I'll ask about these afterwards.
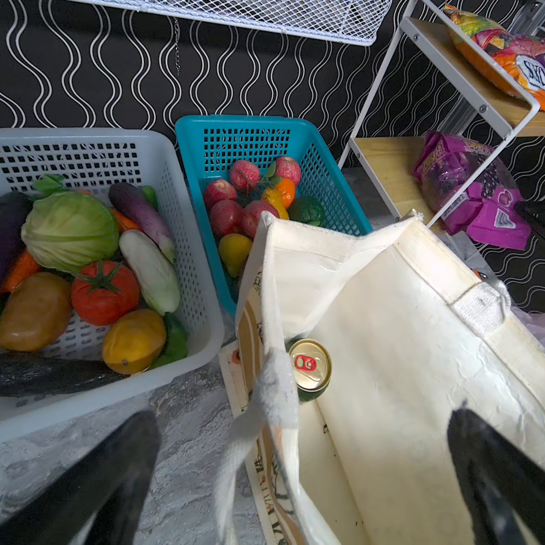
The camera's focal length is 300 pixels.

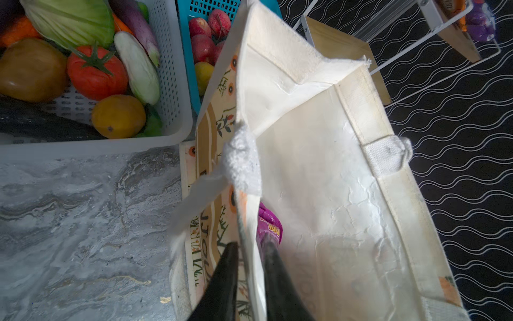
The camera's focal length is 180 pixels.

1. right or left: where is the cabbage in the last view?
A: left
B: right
A: left
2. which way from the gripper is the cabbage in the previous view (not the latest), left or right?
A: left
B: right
A: left
